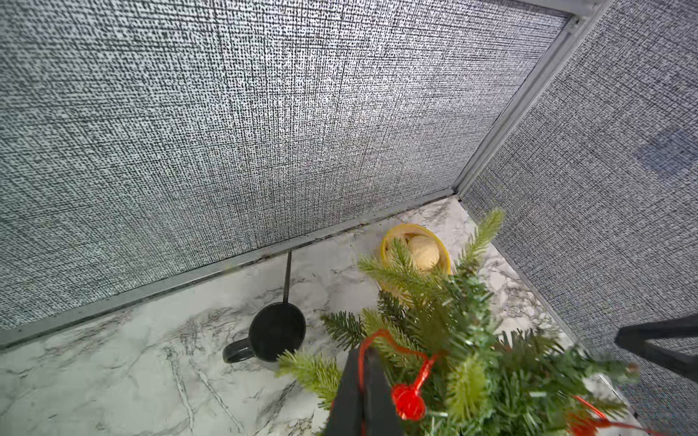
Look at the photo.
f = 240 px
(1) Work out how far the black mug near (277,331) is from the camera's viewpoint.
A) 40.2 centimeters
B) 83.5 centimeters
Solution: A) 40.2 centimeters
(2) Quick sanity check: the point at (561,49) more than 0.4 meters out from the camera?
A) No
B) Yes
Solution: B) Yes
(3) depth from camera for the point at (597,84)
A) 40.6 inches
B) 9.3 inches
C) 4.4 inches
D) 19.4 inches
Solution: D) 19.4 inches
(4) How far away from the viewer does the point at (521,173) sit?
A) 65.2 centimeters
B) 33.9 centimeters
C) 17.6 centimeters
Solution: A) 65.2 centimeters
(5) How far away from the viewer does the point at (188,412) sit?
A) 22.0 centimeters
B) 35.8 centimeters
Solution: B) 35.8 centimeters
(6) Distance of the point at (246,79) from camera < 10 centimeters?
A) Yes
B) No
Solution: B) No
